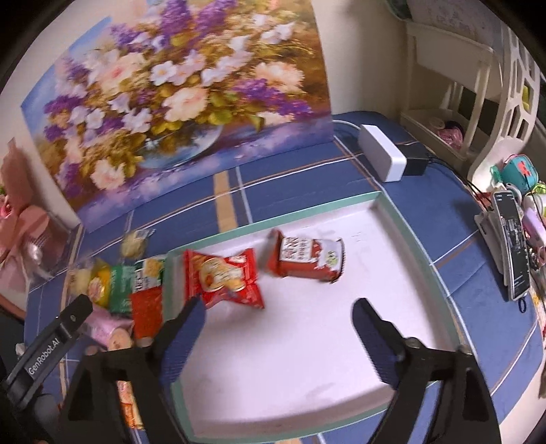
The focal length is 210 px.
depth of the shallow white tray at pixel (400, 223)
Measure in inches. 8.8
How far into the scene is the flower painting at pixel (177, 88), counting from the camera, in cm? 23.8
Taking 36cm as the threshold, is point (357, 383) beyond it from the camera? no
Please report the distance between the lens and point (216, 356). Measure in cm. 19.6
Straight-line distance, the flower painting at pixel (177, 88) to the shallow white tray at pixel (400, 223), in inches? 14.8
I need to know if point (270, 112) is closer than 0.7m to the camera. yes
